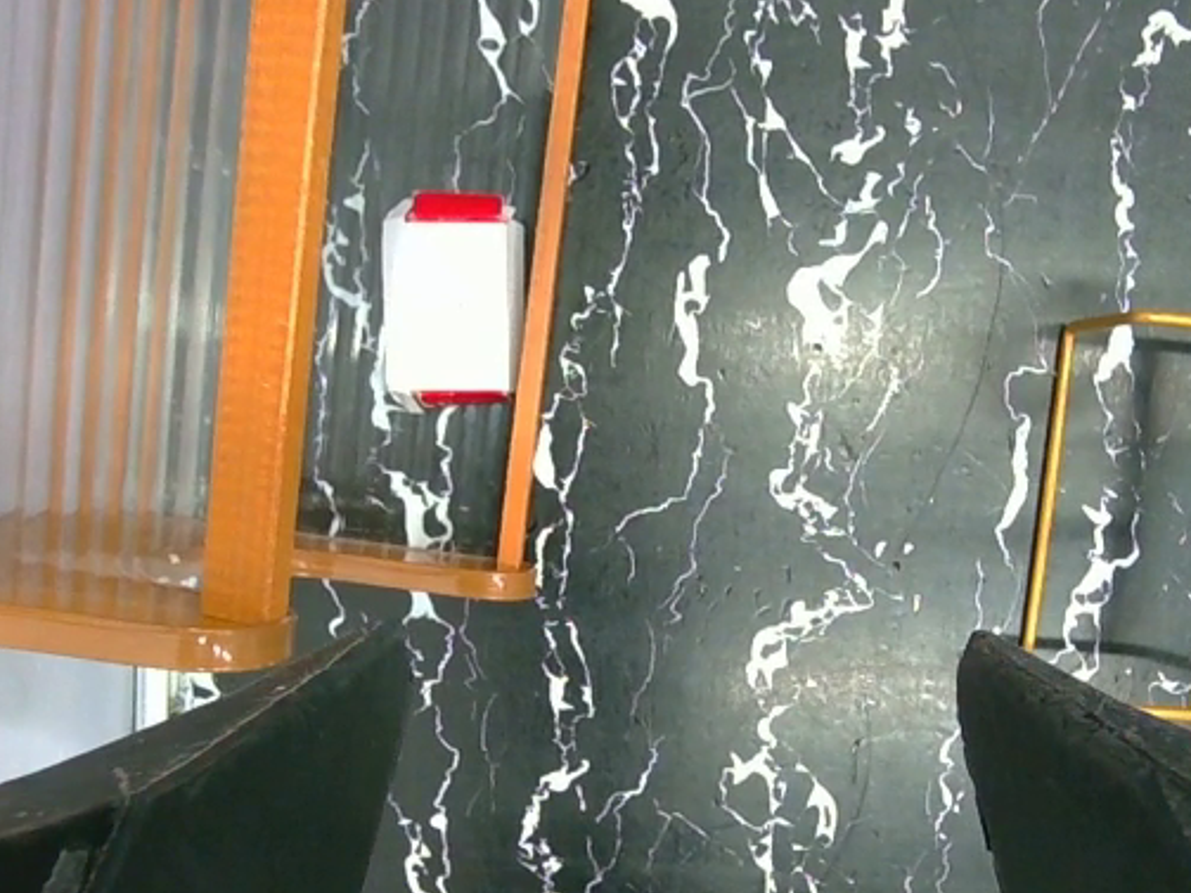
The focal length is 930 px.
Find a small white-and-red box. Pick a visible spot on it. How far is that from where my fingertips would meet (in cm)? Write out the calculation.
Where the fingertips would meet: at (676, 645), depth ~ 14.9 cm
Small white-and-red box: at (455, 247), depth ~ 35.5 cm
Forward = object depth - fingertip depth = 35.5 - 14.9 = 20.6 cm
Right of the fingertips ~ -8.7 cm
Down from the fingertips ~ -12.6 cm
Distance = sqrt(forward**2 + right**2 + down**2) = sqrt(20.6**2 + (-8.7)**2 + (-12.6)**2) = 25.7 cm
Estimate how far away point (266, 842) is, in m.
0.100
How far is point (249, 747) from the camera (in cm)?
9.6
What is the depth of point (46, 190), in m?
0.326
